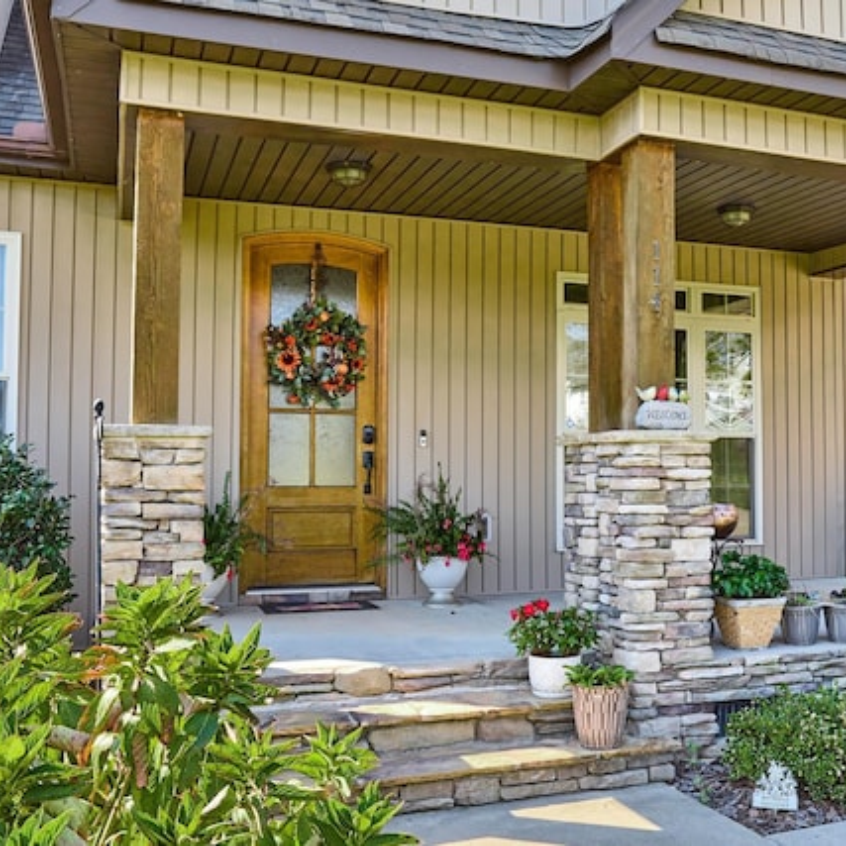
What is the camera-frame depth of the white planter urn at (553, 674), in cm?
475.2
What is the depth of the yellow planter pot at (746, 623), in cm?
519.1
